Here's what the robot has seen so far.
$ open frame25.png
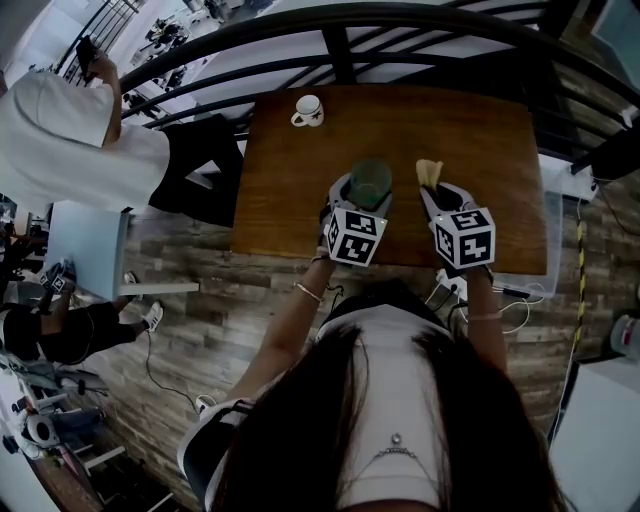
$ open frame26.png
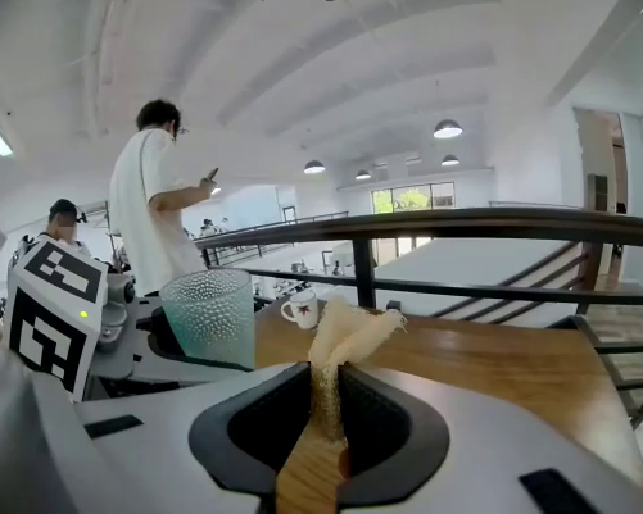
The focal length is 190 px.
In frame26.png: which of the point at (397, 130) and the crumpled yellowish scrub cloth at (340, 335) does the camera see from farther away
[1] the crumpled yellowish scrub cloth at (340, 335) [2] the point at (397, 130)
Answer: 2
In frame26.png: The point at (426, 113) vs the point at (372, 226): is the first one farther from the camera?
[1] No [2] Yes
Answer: 2
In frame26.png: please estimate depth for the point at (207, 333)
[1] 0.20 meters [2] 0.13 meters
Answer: 2
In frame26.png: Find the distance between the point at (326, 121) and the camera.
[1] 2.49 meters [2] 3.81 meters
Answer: 2
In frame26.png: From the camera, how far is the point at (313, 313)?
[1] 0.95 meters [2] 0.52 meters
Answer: 2
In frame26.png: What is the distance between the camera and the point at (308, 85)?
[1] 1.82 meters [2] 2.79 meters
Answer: 2
